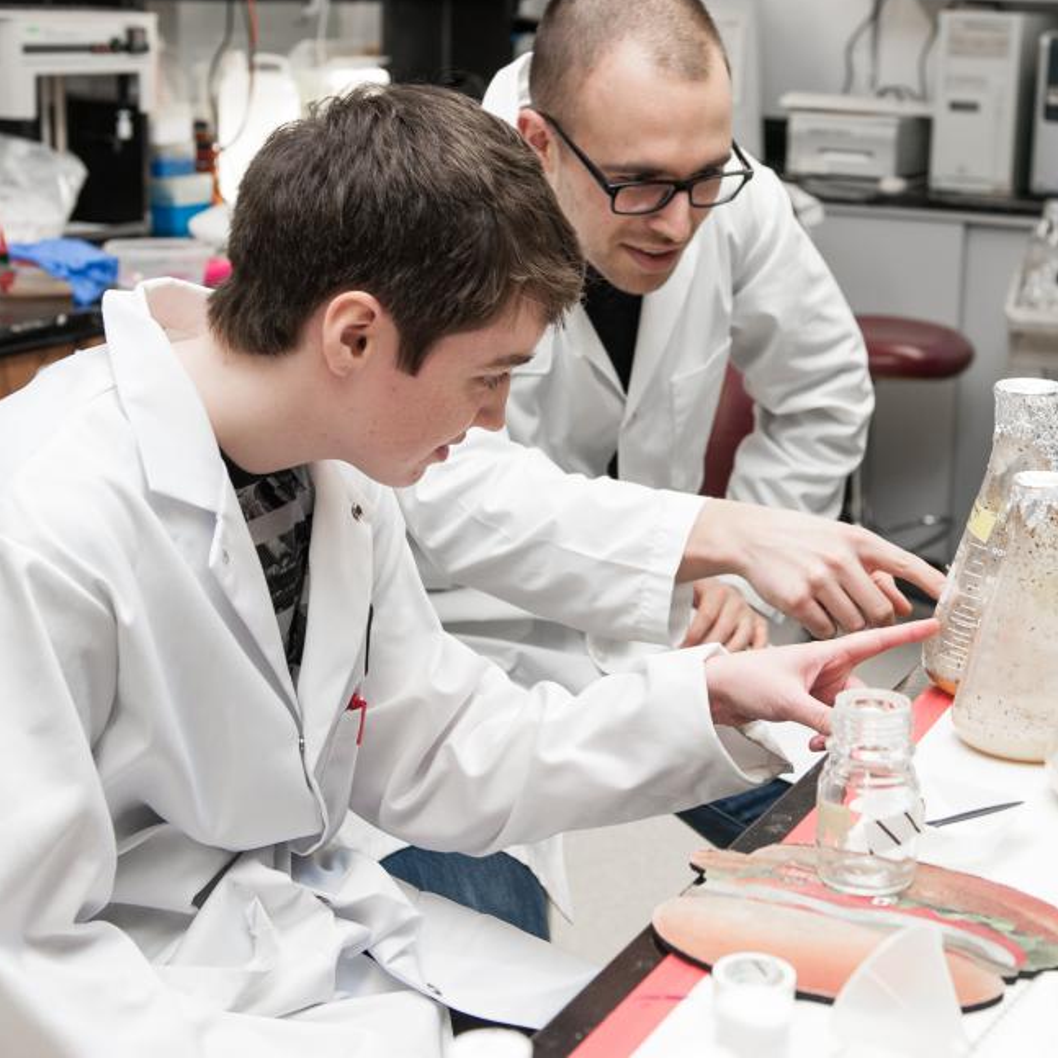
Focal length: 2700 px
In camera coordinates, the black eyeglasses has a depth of 6 ft.
